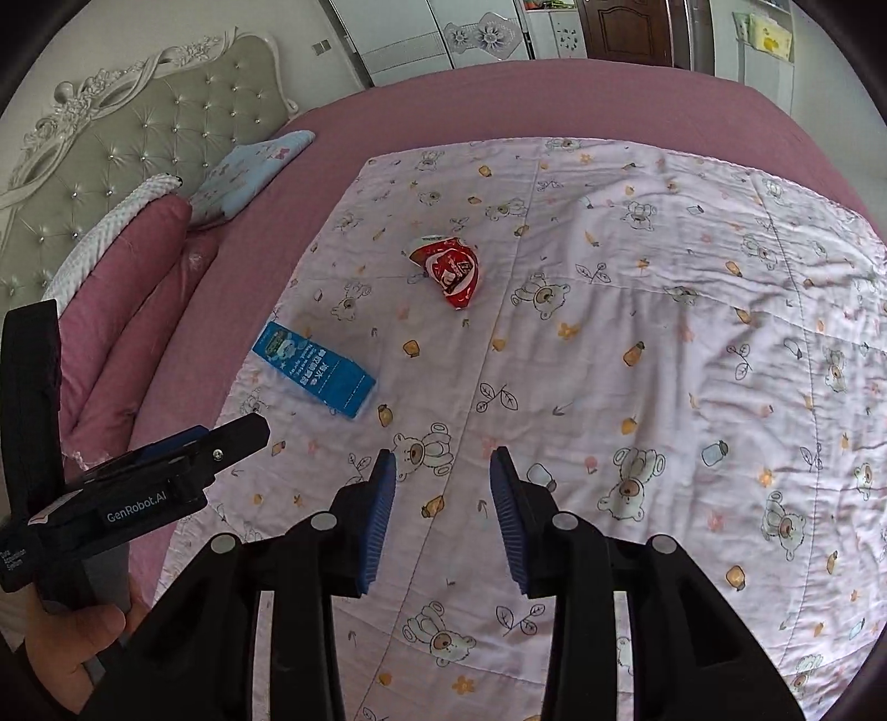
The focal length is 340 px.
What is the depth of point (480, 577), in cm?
22.2
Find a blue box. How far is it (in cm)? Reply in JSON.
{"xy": [334, 379], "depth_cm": 30.0}
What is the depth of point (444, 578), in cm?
22.9
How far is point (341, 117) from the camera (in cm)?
95.9
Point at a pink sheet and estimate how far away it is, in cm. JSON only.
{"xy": [272, 244], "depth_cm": 58.8}
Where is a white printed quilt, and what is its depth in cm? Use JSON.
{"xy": [669, 344], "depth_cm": 24.9}
